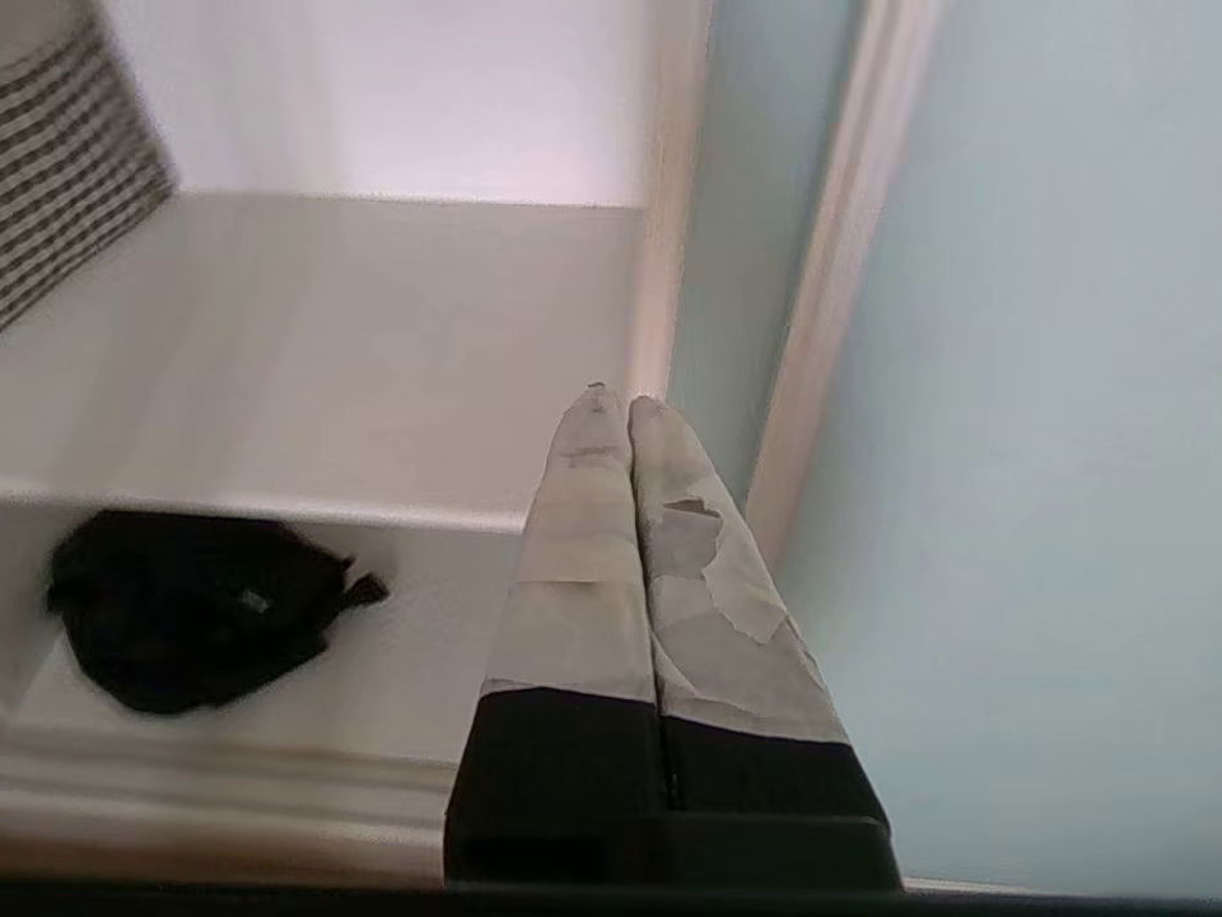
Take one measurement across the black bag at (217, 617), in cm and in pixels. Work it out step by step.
True span ~ 35.4 cm
Opposite edges: (48, 604), (327, 626)
Span in the image = sqrt((327 - 48)**2 + (626 - 604)**2) = 280 px
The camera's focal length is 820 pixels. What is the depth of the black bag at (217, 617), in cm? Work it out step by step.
Depth = focal length * true span / span in the image = 820 * 35.4 / 280 = 103.7 cm
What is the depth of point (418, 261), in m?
0.867
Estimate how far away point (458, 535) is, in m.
1.208
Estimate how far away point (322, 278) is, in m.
0.846
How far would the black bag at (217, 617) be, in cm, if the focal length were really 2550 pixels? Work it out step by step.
Depth = focal length * true span / span in the image = 2550 * 35.4 / 280 = 322.4 cm
